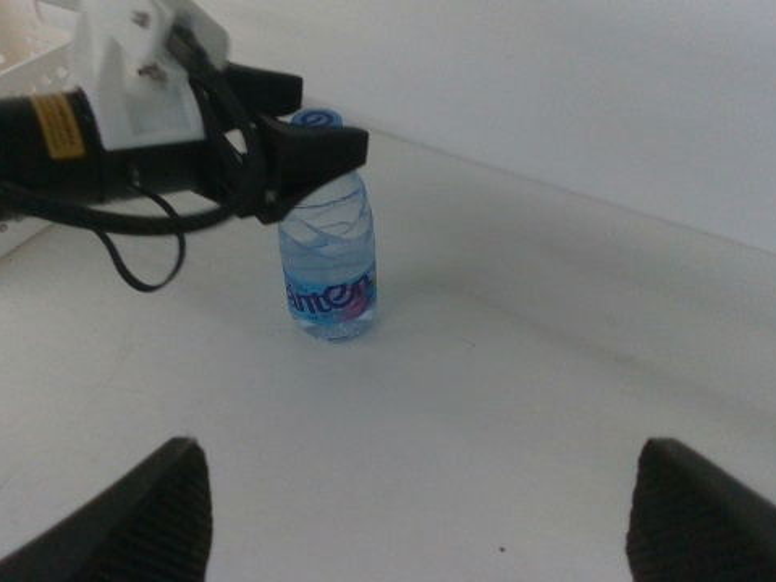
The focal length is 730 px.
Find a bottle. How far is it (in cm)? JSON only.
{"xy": [325, 231], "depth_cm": 46.1}
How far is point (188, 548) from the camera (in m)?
0.11
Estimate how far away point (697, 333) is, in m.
0.54
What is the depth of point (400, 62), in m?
0.70
